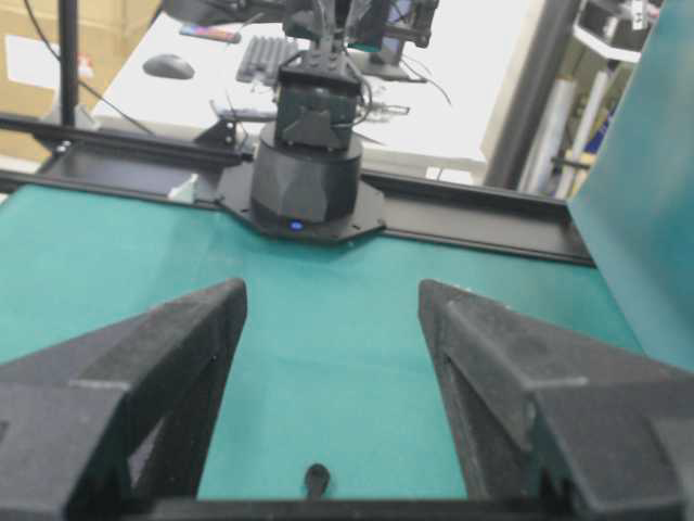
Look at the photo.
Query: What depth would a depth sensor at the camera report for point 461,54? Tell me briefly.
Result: In camera coordinates, point 461,54 has a depth of 330.0 centimetres.
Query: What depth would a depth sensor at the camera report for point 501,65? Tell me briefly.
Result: In camera coordinates, point 501,65 has a depth of 339.3 centimetres.
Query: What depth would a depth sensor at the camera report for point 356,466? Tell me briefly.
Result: In camera coordinates, point 356,466 has a depth of 52.7 centimetres.
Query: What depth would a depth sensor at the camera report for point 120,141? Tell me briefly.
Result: In camera coordinates, point 120,141 has a depth of 98.3 centimetres.
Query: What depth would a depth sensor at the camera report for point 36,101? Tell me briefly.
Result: In camera coordinates, point 36,101 has a depth of 283.5 centimetres.
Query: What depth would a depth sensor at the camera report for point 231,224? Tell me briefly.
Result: In camera coordinates, point 231,224 has a depth of 83.2 centimetres.
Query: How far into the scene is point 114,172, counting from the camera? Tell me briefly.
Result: The camera is separated from point 114,172 by 90.8 centimetres.
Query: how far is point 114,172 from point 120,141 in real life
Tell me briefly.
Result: Taking depth into account, point 120,141 and point 114,172 are 9.3 centimetres apart.
